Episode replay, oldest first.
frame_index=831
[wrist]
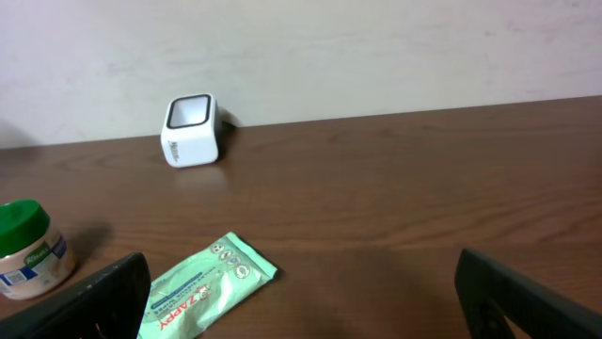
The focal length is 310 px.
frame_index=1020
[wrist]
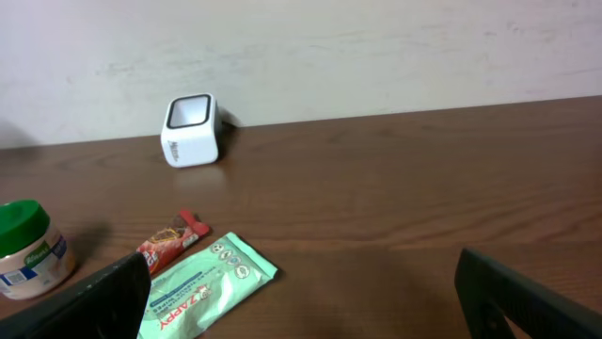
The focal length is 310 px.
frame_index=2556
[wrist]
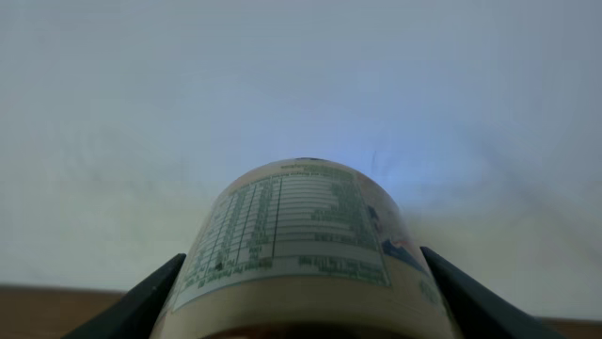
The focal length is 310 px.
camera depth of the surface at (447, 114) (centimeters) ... 16
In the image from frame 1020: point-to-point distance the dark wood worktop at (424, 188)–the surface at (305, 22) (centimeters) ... 34
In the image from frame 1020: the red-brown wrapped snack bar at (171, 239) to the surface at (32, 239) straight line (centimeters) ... 13
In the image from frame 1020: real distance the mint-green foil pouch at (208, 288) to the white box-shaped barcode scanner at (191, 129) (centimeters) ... 29
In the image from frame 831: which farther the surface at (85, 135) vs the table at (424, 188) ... surface at (85, 135)
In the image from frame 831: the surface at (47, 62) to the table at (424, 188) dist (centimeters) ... 71
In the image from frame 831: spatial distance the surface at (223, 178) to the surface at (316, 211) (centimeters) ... 17
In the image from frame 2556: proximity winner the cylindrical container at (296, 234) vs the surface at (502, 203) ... cylindrical container at (296, 234)
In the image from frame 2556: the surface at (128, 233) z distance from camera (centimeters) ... 23
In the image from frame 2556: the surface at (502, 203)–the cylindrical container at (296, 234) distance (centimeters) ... 17
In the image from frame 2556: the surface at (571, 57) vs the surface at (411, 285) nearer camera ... surface at (411, 285)
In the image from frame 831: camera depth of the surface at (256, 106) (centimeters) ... 60
